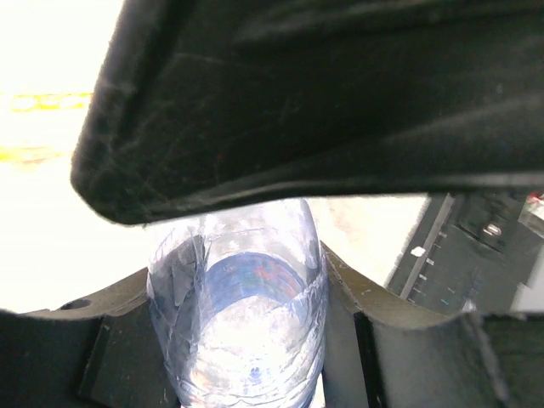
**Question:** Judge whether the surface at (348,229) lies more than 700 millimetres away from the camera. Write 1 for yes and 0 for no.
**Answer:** 0

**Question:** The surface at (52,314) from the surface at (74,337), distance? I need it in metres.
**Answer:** About 0.021 metres apart.

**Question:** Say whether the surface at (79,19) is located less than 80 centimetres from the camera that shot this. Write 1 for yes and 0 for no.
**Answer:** 1

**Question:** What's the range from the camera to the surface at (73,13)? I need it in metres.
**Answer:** It's 0.384 metres away.

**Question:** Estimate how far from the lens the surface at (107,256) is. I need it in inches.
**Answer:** About 13.3 inches.

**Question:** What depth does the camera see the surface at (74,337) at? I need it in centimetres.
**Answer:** 4.9 centimetres or so.

